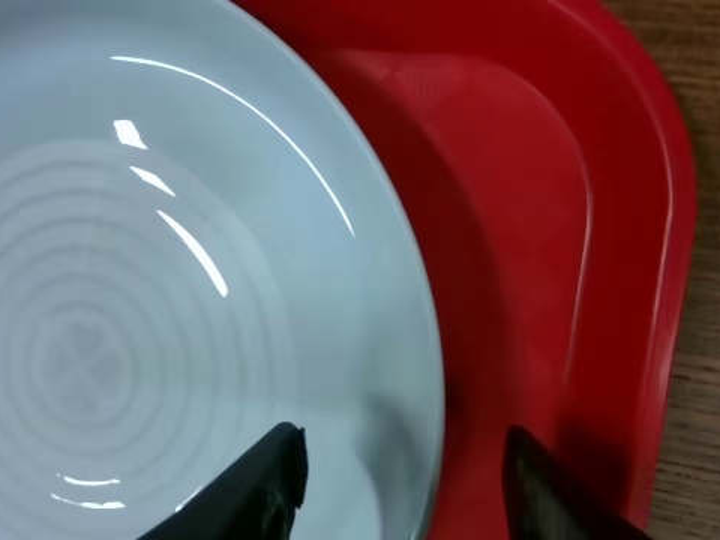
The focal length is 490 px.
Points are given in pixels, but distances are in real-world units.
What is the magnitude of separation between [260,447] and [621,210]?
0.082 meters

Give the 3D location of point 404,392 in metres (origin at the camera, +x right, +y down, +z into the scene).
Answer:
(0.009, 0.025, 0.100)

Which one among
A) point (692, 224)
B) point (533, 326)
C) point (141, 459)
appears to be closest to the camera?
point (692, 224)

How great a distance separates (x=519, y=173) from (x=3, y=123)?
13.3 cm

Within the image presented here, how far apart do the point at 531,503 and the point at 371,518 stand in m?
0.051

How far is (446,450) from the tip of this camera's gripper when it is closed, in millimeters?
23

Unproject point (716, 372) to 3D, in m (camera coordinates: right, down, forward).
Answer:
(0.078, 0.023, 0.100)

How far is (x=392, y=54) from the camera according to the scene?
4.32 inches

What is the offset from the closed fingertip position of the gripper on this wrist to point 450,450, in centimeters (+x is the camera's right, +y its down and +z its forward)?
(1.4, 0.8, 1.8)

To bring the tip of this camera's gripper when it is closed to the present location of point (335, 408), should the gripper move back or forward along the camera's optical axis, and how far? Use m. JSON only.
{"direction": "forward", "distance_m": 0.021}

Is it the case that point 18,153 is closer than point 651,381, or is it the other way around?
point 651,381

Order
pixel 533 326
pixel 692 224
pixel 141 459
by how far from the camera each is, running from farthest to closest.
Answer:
pixel 141 459, pixel 533 326, pixel 692 224

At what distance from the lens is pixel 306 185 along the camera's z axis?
0.366 ft

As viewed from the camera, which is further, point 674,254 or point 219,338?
point 219,338

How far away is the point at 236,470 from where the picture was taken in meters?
0.073

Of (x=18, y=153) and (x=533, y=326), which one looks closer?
(x=533, y=326)

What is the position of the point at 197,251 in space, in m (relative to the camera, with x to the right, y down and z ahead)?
(-0.040, -0.005, 0.123)

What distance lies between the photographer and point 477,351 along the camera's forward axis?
109 millimetres

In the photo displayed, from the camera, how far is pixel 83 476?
0.136 m

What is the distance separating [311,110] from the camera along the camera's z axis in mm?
102

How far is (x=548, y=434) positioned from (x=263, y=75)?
0.336 feet

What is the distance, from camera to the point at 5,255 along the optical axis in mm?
137

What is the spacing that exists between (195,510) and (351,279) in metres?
0.058

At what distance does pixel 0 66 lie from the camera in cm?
13.0

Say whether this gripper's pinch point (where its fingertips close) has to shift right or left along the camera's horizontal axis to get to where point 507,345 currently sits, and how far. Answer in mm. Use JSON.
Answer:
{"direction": "right", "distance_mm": 26}

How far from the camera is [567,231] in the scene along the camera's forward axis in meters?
0.104

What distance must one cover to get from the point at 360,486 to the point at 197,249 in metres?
0.069
